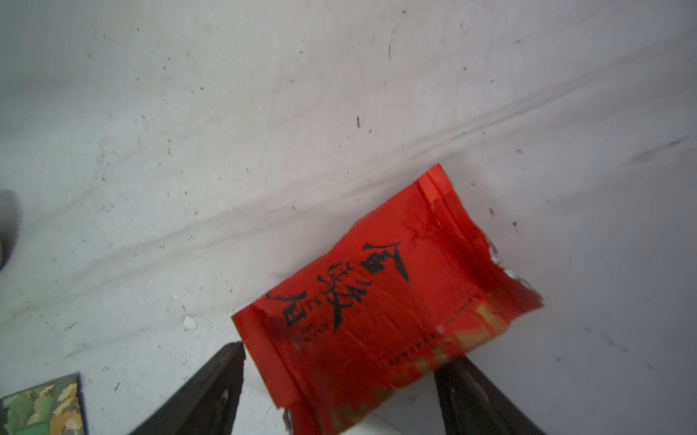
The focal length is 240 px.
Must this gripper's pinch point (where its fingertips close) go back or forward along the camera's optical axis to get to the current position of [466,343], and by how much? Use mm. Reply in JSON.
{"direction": "back", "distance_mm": 28}

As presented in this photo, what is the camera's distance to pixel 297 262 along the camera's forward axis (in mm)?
114

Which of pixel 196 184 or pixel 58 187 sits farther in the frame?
pixel 58 187

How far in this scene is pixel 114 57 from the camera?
0.153 meters

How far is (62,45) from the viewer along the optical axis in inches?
6.55

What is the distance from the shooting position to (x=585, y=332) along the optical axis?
0.085m

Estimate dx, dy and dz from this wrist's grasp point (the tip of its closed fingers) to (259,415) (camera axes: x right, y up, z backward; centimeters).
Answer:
(-3.8, -3.6, -1.9)

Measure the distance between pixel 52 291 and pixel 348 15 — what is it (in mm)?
234

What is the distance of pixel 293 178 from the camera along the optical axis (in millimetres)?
117

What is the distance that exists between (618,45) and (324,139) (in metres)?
0.114

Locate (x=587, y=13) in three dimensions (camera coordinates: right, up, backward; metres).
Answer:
(0.093, 0.071, -0.091)

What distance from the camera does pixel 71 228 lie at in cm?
15.4

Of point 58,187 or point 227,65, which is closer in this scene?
point 227,65

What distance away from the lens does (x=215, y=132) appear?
130 mm

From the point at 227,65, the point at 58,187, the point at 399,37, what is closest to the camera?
the point at 399,37

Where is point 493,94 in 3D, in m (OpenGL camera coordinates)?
(0.062, 0.046, -0.097)

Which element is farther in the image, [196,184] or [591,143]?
[196,184]

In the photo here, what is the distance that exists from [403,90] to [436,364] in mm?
98

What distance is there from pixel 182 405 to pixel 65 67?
225 millimetres

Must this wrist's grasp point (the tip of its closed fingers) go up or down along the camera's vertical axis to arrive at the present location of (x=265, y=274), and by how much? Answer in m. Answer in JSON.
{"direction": "up", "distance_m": 0.025}

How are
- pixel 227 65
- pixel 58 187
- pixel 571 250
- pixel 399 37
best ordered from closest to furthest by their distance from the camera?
pixel 571 250 → pixel 399 37 → pixel 227 65 → pixel 58 187

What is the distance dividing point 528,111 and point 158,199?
0.182 m

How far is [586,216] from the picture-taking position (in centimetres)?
8.7

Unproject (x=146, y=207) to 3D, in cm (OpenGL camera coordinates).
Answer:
(-11.0, 0.5, -13.9)

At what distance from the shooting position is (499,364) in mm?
91

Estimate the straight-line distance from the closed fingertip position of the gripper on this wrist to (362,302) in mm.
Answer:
33

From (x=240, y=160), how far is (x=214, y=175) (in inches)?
0.66
